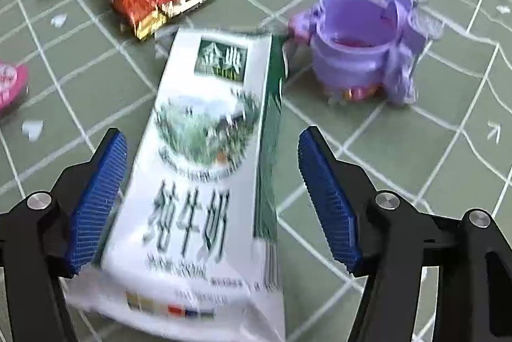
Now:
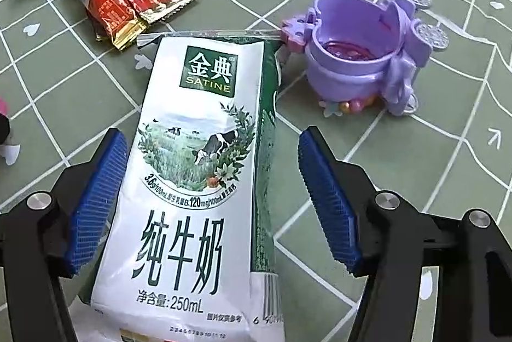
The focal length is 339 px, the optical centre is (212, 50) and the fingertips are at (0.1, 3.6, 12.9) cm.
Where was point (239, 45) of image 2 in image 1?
[249, 39]
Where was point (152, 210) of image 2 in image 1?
[163, 181]
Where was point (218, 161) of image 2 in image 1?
[227, 140]
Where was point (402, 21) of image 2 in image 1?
[400, 15]
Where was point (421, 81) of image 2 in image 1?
[421, 74]
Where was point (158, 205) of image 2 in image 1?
[169, 176]
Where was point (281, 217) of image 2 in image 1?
[283, 193]
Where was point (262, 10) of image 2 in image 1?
[274, 8]
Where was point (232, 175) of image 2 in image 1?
[239, 152]
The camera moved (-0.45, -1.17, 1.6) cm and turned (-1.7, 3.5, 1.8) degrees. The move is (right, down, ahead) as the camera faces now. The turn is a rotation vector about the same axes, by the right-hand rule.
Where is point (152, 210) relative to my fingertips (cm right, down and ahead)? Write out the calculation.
Same point in image 1: (163, 181)
Lens distortion: too large to triangulate
Depth ~ 12.1 cm
Right of the camera ~ -2.4 cm
Down from the camera ~ 6.3 cm
From the fingertips = (right, down, depth) - fingertips = (-2.4, 6.3, 12.1) - (0.1, 3.6, 12.9) = (-2.5, 2.7, -0.8) cm
Between the fingers? no
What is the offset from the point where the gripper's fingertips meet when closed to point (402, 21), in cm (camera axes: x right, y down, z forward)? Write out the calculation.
Same point in image 1: (400, 15)
Lens distortion: significant, but it mostly cancels in the depth
Corrected for the turn = (400, 15) rotated by (1.7, -3.5, -1.8) degrees = (373, 1)
Parallax in x = 373 - 402 = -29 px
Pixels from centre = 373 - 212 = 161 px
Depth = (focal length * move right - pixels from centre * move ahead) / parallax = (339 * (-0.45) - 161 * 1.6) / (-29) = (-152.55 - 257.6) / (-29) = -410.15 / (-29) = 14.1 cm
Right of the camera ~ 8.9 cm
Down from the camera ~ -1.3 cm
From the fingertips = (right, down, depth) - fingertips = (8.9, -1.3, 14.1) - (0.1, 3.6, 12.9) = (8.8, -4.9, 1.2) cm
Between the fingers? no
